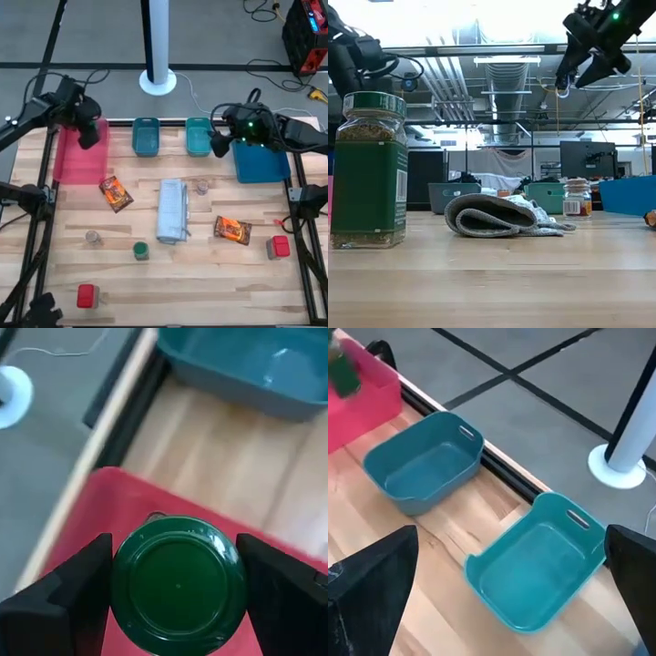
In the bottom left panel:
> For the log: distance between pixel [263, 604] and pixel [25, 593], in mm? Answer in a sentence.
distance from pixel [263, 604] to pixel [25, 593] is roughly 64 mm
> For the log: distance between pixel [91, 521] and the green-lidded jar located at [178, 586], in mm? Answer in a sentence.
distance from pixel [91, 521] to the green-lidded jar located at [178, 586] is roughly 152 mm
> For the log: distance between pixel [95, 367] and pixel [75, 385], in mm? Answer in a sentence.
distance from pixel [95, 367] to pixel [75, 385] is roughly 108 mm
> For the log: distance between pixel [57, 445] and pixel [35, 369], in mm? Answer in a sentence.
distance from pixel [57, 445] to pixel [35, 369] is roughly 332 mm
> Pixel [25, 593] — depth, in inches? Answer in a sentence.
From where the picture was taken, pixel [25, 593] is about 2.5 in away.
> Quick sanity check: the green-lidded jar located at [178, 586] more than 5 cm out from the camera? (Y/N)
Y.
